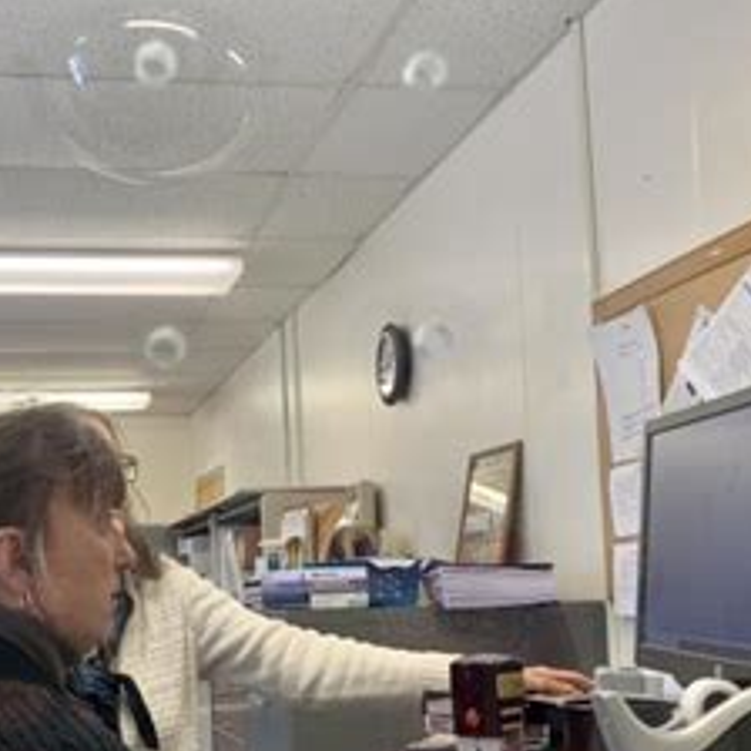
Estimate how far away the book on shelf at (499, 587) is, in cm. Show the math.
Edge pixels: (425, 587), (557, 587)
Physical size ≈ 24.9 cm
Size in the image = 557 - 425 = 132 px
Focal length ≈ 1130 px
Distance = focal length · physical size / size in the image = 1130 · 24.9 / 132 = 213.2 cm
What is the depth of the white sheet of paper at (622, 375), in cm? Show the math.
Edge pixels: (614, 316), (633, 457)
Physical size ≈ 24.4 cm
Size in the image = √((633 - 614)² + (457 - 316)²) = 142 px
Distance = focal length · physical size / size in the image = 1130 · 24.4 / 142 = 194.2 cm
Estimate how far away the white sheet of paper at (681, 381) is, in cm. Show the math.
Edge pixels: (706, 307), (676, 410)
Physical size ≈ 16.8 cm
Size in the image = √((706 - 676)² + (410 - 307)²) = 107 px
Distance = focal length · physical size / size in the image = 1130 · 16.8 / 107 = 177.4 cm
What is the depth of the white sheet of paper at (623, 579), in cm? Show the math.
Edge pixels: (625, 540), (625, 619)
Physical size ≈ 13.6 cm
Size in the image = 619 - 540 = 79 px
Distance = focal length · physical size / size in the image = 1130 · 13.6 / 79 = 194.5 cm
